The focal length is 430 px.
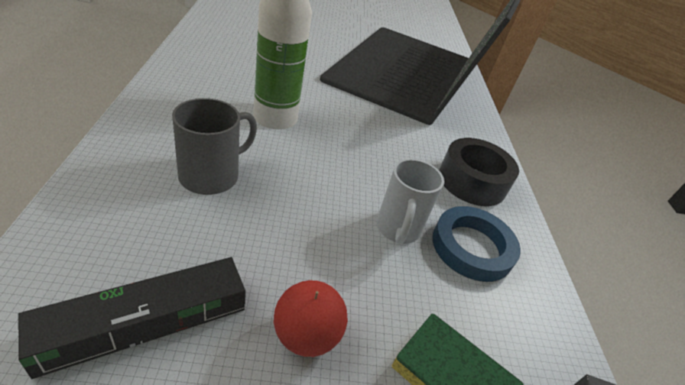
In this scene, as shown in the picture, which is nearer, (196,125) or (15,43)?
(196,125)

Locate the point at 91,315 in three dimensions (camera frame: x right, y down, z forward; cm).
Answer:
(-22.9, 11.2, 39.4)

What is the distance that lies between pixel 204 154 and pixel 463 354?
0.377m

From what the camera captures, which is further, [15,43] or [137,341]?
[15,43]

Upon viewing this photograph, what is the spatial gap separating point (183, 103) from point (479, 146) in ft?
1.503

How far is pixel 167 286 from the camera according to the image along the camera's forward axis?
430mm

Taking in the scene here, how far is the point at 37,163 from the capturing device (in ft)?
4.591

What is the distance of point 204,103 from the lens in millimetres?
576

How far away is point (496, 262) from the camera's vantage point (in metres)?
0.556

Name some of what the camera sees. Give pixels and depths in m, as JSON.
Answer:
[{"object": "laptop", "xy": [409, 70], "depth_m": 0.950}, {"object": "mug", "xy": [409, 200], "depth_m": 0.528}]

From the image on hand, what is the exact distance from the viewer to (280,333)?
0.414 m

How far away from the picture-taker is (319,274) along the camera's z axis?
0.521 m

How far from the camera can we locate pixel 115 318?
396 millimetres

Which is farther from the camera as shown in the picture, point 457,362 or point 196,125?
point 196,125

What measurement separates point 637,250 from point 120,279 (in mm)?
1788

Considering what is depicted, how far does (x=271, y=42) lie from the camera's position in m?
0.624

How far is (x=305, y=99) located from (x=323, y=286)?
0.464m

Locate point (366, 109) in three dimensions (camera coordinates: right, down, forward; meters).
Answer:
(0.046, -0.157, 0.821)
